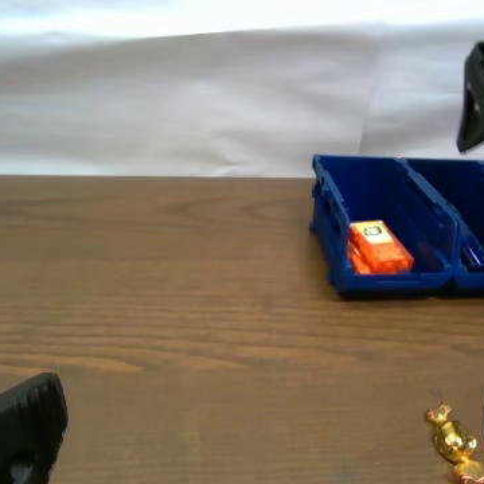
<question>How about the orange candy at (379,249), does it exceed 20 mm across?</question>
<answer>Yes</answer>
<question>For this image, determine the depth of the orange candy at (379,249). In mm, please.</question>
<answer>Approximately 391 mm.</answer>
